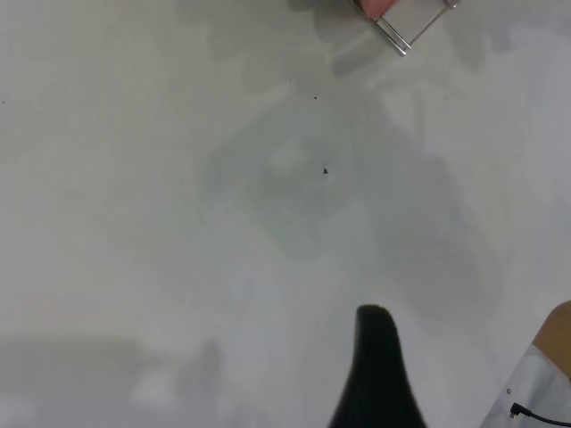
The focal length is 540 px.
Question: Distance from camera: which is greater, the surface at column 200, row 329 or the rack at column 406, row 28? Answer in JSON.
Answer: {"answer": "rack at column 406, row 28"}

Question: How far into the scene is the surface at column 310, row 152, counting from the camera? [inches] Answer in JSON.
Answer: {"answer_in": 18.1}

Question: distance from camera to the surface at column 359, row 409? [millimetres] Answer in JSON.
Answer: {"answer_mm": 87}

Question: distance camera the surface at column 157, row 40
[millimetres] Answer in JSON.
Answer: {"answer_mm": 435}

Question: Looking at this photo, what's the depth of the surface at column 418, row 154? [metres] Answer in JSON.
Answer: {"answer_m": 0.499}

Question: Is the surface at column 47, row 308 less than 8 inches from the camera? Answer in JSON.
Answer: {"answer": false}

